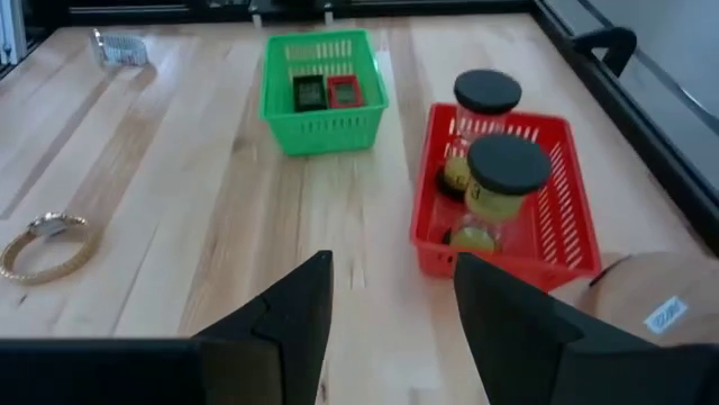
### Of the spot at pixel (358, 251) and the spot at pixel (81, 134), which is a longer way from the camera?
the spot at pixel (81, 134)

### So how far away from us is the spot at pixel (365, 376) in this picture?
approximately 22.9 centimetres

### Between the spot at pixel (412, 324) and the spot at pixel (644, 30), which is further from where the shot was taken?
the spot at pixel (644, 30)

